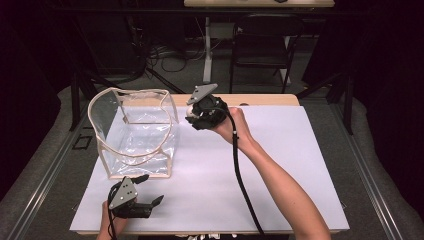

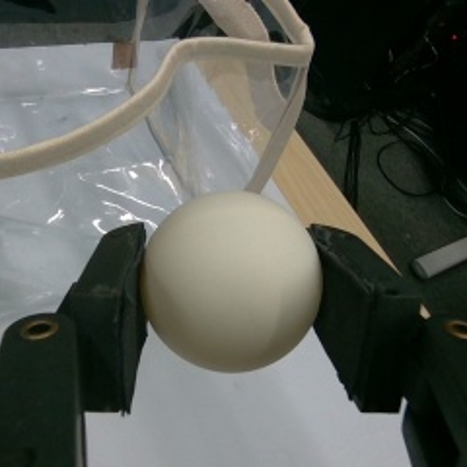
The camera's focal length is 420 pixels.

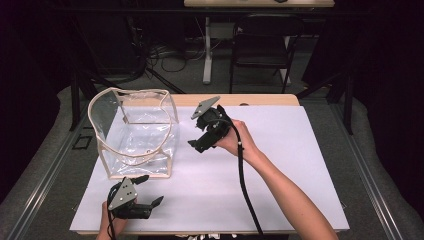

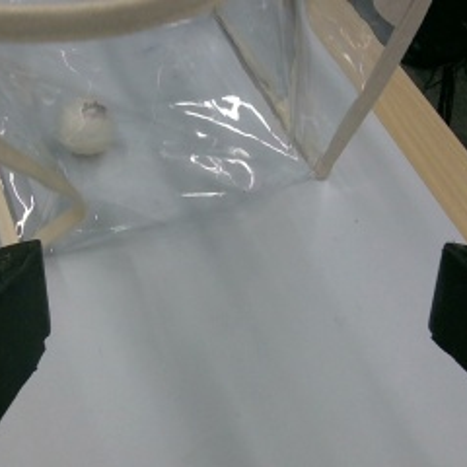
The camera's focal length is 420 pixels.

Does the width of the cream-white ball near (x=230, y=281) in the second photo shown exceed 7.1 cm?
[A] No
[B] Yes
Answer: A
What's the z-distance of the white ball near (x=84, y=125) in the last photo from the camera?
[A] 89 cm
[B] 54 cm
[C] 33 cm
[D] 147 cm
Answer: C
